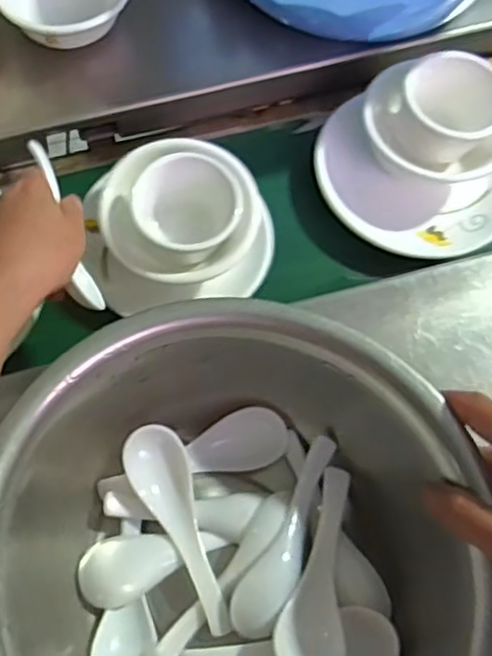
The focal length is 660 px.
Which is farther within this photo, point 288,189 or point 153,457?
point 288,189

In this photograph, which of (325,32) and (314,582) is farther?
(325,32)

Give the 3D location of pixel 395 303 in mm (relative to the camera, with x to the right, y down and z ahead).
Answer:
(102, -17, 479)

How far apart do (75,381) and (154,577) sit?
0.13m

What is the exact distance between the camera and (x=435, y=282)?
0.49 m

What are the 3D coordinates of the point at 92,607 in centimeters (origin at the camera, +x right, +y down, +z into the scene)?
(-8.9, 16.0, 36.8)

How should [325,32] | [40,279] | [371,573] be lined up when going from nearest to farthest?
[40,279], [371,573], [325,32]

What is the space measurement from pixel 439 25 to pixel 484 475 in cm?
41.7

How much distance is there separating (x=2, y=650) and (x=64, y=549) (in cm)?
8.6

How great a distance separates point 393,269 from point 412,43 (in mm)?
221

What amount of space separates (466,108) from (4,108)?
1.204 feet

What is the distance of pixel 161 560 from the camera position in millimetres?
381

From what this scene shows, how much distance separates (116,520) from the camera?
388 mm

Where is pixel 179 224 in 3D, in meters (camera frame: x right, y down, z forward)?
(-0.053, -0.079, 0.497)

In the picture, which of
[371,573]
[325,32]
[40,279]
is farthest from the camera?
[325,32]

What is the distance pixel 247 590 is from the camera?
14.29 inches

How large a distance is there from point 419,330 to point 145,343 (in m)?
0.21

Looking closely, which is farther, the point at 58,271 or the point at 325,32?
the point at 325,32

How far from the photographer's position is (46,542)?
359 mm

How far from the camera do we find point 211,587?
14.48 inches

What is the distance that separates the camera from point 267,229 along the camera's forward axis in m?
0.50

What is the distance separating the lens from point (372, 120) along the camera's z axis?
0.52 meters

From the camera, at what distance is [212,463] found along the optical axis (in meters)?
0.41
